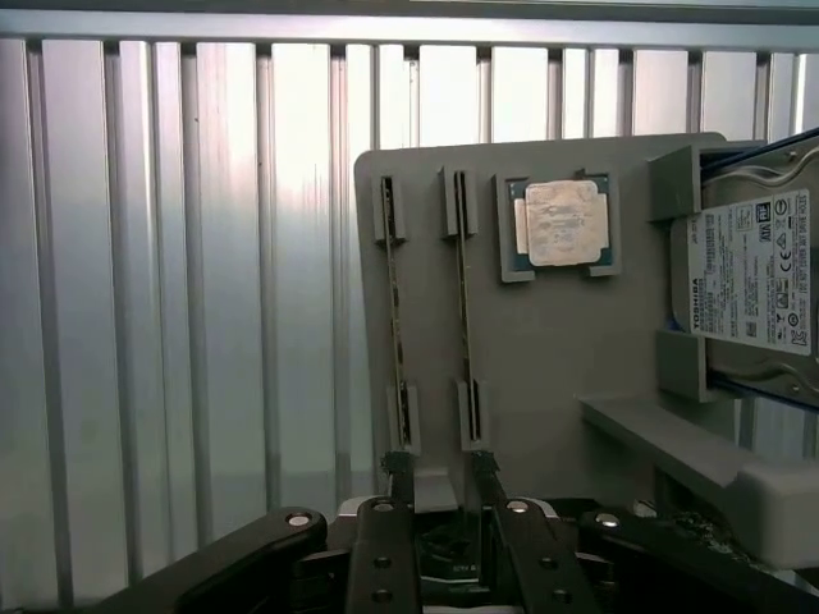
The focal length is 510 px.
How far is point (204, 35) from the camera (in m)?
0.267
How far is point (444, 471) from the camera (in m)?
0.277
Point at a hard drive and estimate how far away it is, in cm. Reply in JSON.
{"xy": [744, 255], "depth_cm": 21.4}
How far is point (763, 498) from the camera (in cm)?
14.9
